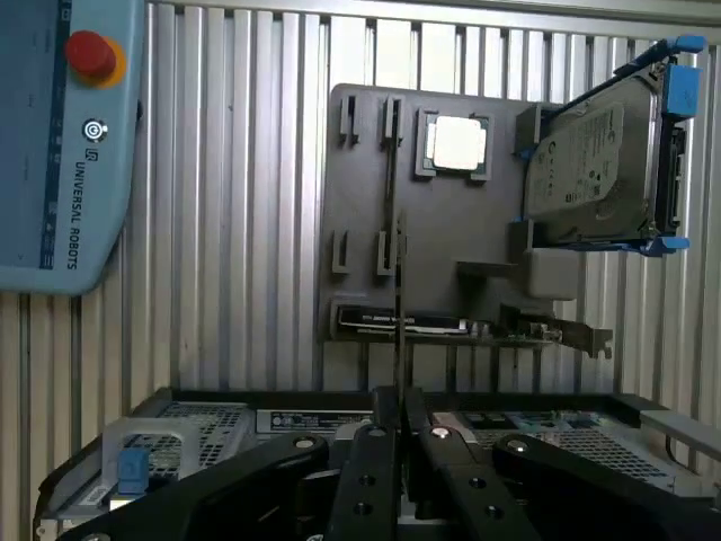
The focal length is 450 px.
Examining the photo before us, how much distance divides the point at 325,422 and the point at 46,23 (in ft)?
1.20

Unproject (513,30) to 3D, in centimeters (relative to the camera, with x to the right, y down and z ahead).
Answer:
(13.7, -21.9, 39.2)

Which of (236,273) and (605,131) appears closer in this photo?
(605,131)

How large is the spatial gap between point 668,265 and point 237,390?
413 millimetres

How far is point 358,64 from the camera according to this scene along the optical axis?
1.245 ft

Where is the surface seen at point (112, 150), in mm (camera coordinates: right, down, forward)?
(-181, -92, 322)

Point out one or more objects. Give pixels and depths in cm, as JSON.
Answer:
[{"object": "grey fixture tray", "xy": [451, 227], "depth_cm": 38.2}, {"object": "ram", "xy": [391, 175], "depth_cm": 36.9}]

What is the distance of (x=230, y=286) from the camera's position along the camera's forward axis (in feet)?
1.22

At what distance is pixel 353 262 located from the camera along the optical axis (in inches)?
14.72

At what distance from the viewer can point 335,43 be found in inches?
14.86

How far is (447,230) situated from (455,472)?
0.31 m

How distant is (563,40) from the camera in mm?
398

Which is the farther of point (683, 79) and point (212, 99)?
point (212, 99)

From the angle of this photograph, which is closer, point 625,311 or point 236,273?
point 236,273

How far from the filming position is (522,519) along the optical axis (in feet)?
0.24

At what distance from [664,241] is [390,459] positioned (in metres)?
0.21

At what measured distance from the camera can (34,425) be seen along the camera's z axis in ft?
1.18

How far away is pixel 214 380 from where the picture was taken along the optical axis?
0.37m
